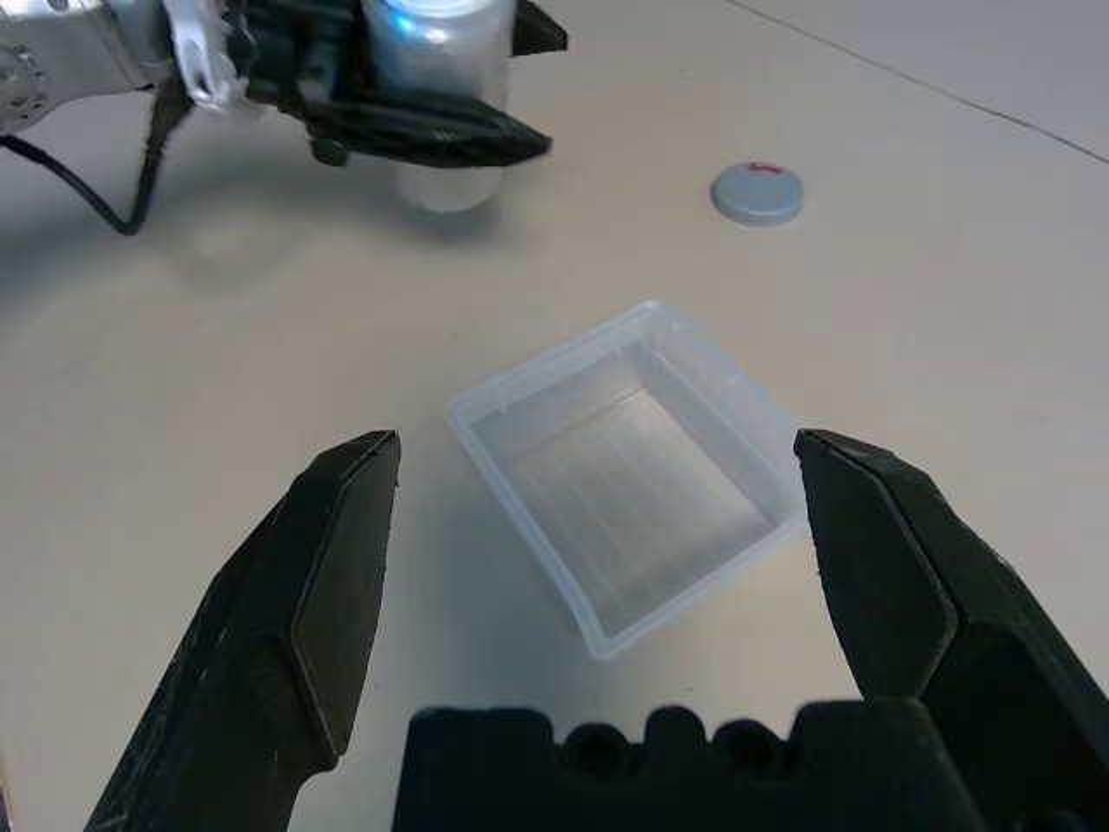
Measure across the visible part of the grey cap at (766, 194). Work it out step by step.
Real size ≈ 5.1 cm
Endpoints: (711, 194), (804, 194)
Apparent size = 804 − 711 = 93 px
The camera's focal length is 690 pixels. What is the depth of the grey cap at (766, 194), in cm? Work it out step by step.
Depth = focal length × real size ÷ apparent size = 690 × 5.1 ÷ 93 = 37.8 cm
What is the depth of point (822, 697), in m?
0.23
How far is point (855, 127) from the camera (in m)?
0.42
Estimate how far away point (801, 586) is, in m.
0.24
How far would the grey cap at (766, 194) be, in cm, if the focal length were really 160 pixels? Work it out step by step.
Depth = focal length × real size ÷ apparent size = 160 × 5.1 ÷ 93 = 8.8 cm
